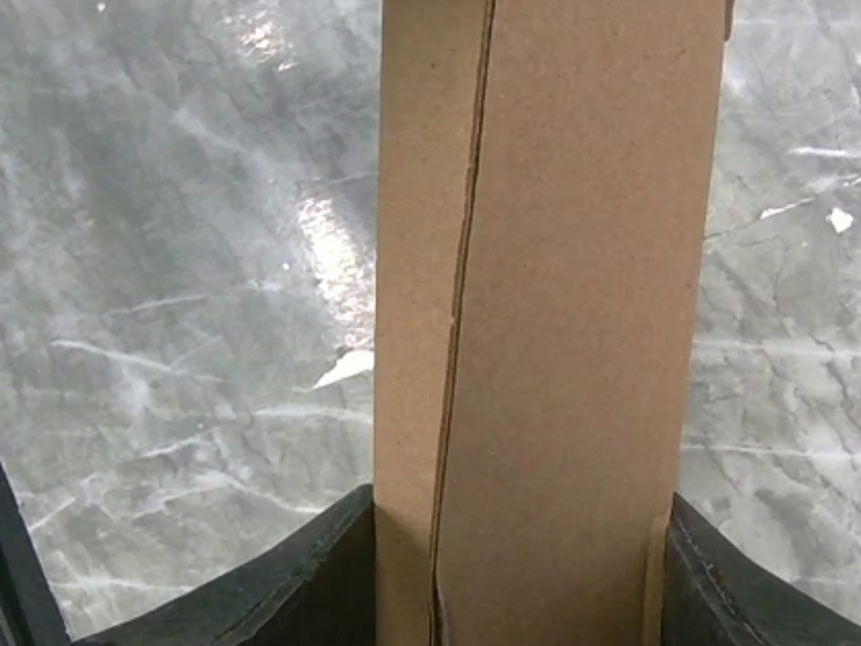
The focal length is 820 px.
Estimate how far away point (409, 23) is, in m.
0.12
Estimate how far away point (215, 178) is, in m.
0.23
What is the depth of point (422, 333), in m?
0.12
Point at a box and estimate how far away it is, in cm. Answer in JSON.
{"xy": [554, 40], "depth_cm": 11.2}
